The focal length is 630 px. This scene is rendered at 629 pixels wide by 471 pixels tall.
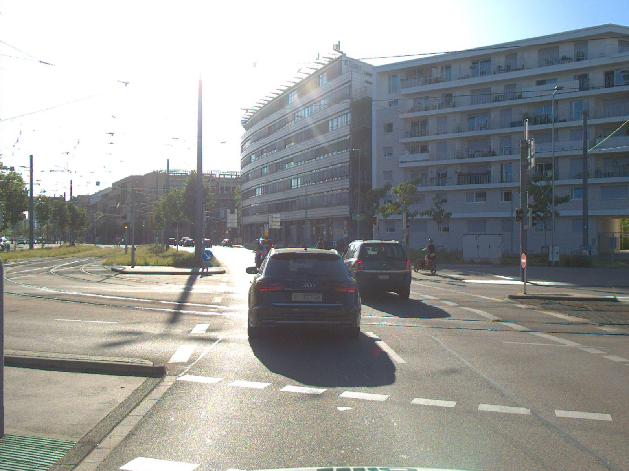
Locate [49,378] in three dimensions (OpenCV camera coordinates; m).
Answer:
(-3.04, 1.57, 7.39)

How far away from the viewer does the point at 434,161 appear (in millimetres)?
72138

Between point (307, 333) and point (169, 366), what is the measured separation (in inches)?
87.9

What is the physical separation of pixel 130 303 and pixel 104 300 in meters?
1.41

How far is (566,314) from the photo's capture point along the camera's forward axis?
47.4 ft

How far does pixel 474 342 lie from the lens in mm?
10101

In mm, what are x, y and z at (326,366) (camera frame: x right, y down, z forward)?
(159, 1602, 8185)

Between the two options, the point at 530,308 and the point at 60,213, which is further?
the point at 60,213

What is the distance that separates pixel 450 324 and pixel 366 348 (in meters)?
3.74

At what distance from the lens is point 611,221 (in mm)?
67010

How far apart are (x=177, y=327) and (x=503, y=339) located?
6.13 m

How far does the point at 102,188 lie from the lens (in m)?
50.4

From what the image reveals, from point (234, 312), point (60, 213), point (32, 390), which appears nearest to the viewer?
point (32, 390)

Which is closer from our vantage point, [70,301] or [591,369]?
[591,369]

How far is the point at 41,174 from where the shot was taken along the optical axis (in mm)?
39698

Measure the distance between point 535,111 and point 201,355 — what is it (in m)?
63.8

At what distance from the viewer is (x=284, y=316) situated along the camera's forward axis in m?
9.23

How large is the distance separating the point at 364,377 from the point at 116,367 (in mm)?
2932

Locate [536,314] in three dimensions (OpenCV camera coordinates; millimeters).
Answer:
(5052, 1726, 14321)

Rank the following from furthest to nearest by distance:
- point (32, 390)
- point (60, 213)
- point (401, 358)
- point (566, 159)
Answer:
point (60, 213)
point (566, 159)
point (401, 358)
point (32, 390)

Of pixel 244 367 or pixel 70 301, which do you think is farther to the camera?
pixel 70 301

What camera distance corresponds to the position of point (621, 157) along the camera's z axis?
6116 cm

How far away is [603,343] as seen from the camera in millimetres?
10300
